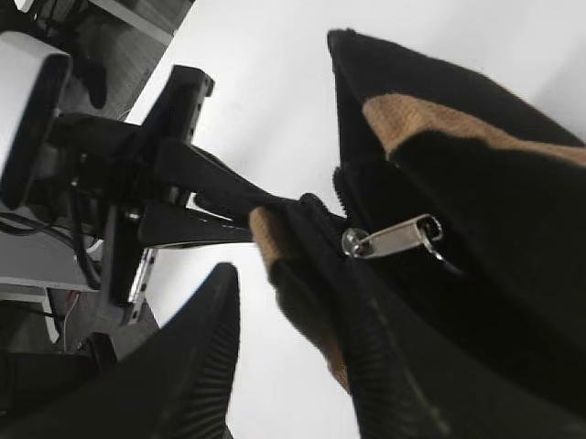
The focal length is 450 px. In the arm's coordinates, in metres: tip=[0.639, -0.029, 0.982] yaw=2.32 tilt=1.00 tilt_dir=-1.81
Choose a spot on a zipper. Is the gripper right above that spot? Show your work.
Zipper: at (389, 240)
Where the gripper would land: (328, 303)
Gap right in the picture ~ 0.021 m
Gap up in the picture ~ 0.016 m
Picture right, in the arm's axes = (cos(yaw), sin(yaw)) = (cos(2.32), sin(2.32)) = (-0.681, 0.732)
Picture up, in the arm's axes = (-sin(yaw), cos(yaw)) = (-0.732, -0.681)
Move = gap right * picture right + gap up * picture up = 0.021 * (-0.681, 0.732) + 0.016 * (-0.732, -0.681) = (-0.026, 0.004) m
New position = tip + move = (0.639, -0.029) + (-0.026, 0.004) = (0.613, -0.025) m
Distance to move = sqrt((-0.026)**2 + 0.004**2) = 0.026 m
Lined up (within 0.02 m)? 0.026 >= 0.02, so no
